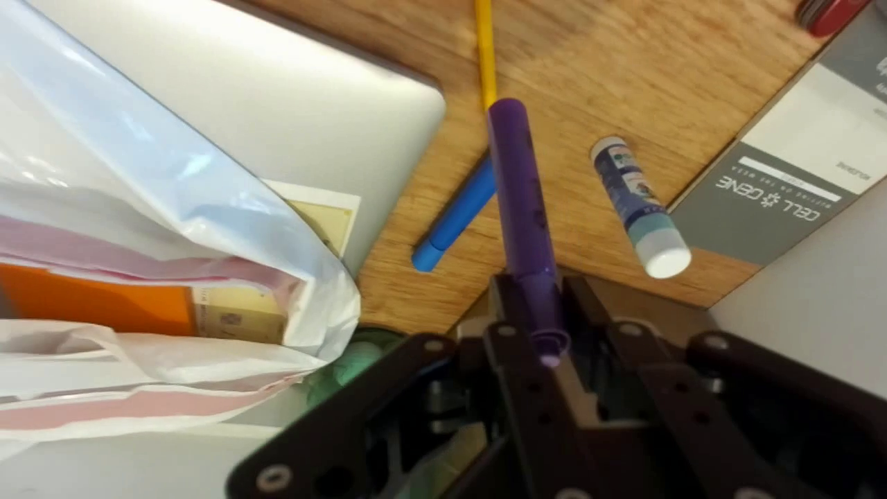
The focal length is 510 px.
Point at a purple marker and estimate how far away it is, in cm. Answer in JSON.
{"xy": [522, 206], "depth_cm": 17.9}
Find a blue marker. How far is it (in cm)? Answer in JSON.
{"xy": [472, 198], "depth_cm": 31.3}
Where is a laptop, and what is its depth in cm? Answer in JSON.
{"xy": [324, 116], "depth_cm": 25.8}
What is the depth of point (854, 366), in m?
0.370
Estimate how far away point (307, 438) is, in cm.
9.0
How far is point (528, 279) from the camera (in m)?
0.163
